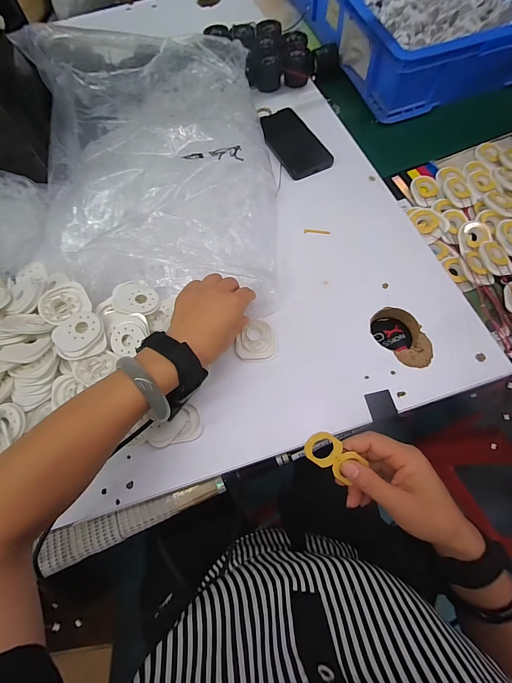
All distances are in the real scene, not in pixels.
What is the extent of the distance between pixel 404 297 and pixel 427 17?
748 millimetres

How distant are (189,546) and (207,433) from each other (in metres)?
0.191

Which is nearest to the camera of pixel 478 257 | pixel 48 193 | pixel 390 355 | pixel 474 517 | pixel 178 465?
pixel 178 465

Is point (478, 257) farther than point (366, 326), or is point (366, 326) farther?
point (478, 257)

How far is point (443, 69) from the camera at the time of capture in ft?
1.892

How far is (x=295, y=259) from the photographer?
1.554 feet

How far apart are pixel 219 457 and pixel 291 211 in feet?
1.253

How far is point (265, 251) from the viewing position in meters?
0.462

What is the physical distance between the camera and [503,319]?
436mm

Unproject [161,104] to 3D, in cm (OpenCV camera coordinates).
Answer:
(-16.1, -40.4, 55.2)

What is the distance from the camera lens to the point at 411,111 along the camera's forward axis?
63.7 centimetres

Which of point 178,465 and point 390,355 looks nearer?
point 178,465

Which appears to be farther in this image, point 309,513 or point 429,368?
point 309,513

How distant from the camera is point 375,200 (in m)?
0.512

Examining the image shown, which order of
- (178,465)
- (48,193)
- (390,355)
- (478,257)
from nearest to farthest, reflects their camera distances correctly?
(178,465) < (390,355) < (478,257) < (48,193)

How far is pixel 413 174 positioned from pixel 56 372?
2.094ft

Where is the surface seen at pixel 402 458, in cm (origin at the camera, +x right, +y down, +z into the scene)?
(13.5, 10.8, 29.9)

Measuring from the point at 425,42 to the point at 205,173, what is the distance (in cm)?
65.3

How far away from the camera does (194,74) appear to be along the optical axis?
0.562 metres

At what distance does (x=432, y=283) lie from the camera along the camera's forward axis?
446 millimetres

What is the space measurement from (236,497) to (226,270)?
34.6 cm

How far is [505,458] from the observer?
802 millimetres

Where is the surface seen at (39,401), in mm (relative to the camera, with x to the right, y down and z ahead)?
(-263, 73, 393)
